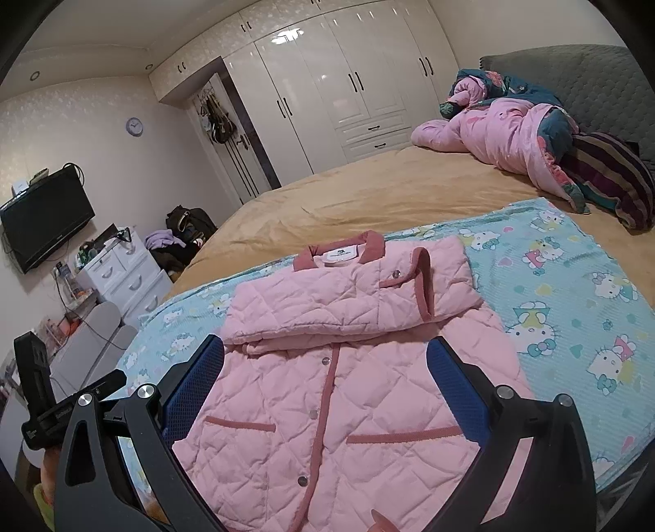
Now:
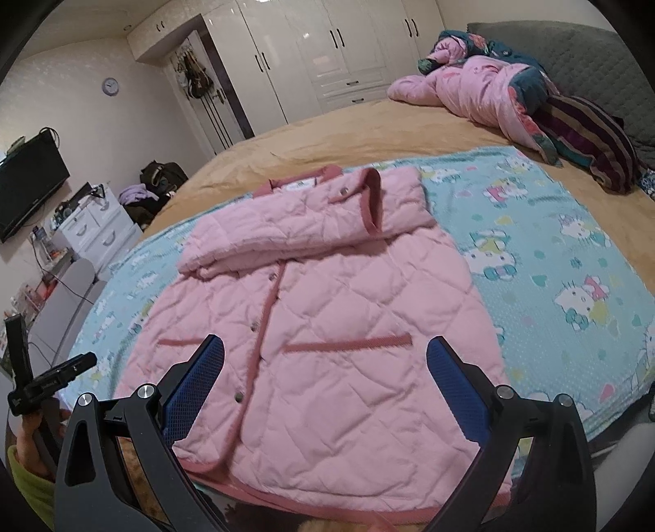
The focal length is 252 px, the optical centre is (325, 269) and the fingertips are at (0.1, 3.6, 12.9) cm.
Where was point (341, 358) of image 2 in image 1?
[404, 448]
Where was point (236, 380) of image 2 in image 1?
[299, 467]
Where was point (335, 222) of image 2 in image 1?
[389, 310]
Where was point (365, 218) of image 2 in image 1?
[421, 307]
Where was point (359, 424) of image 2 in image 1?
[421, 503]
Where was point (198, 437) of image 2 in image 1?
[260, 515]
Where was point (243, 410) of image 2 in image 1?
[310, 494]
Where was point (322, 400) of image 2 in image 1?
[389, 487]
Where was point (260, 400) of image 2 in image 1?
[326, 486]
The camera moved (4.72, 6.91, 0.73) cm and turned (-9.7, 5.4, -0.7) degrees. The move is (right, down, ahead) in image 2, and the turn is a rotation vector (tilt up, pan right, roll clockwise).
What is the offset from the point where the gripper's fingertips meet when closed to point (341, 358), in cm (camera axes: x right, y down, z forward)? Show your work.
In image 1: (404, 448)
Lens distortion: too large to triangulate
Depth by eye ≈ 24.4 cm
Right of the camera ≈ 1.6 cm
Down from the camera ≈ 9.1 cm
From the fingertips = (right, down, depth) - fingertips = (1.6, 9.1, 24.4) - (0.1, 3.6, 12.9) = (1.5, 5.5, 11.5) cm
Between the fingers? no
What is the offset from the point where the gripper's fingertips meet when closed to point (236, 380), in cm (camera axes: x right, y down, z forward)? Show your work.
In image 1: (299, 467)
Lens distortion: too large to triangulate
Depth by eye ≈ 26.7 cm
Right of the camera ≈ -10.8 cm
Down from the camera ≈ 13.4 cm
From the fingertips = (right, down, depth) - fingertips = (-10.8, 13.4, 26.7) - (0.1, 3.6, 12.9) = (-10.9, 9.8, 13.8) cm
Between the fingers? no
